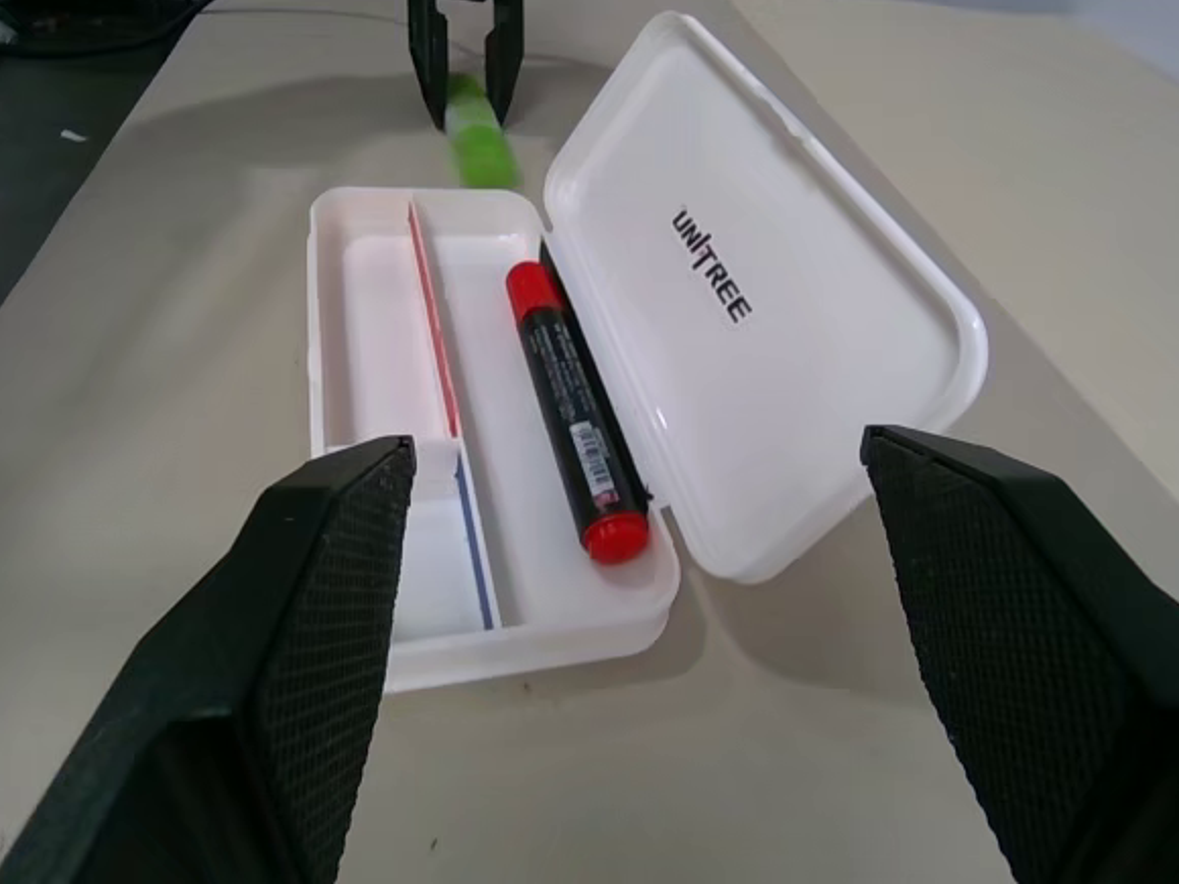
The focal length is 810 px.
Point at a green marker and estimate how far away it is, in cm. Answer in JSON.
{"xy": [482, 157], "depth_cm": 36.8}
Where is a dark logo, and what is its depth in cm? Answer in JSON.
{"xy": [696, 238], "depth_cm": 24.5}
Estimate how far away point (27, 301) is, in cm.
26.6
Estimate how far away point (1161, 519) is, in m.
0.29
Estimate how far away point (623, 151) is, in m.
0.29
